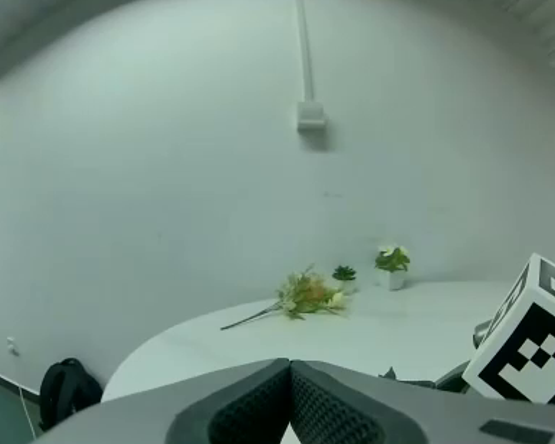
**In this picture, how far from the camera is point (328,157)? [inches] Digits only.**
28.0

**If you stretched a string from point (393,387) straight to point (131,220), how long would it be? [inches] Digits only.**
33.7

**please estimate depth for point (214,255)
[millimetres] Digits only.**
696

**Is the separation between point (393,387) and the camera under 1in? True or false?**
false

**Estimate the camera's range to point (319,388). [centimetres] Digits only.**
6.8

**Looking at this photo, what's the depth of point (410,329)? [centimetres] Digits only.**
36.9

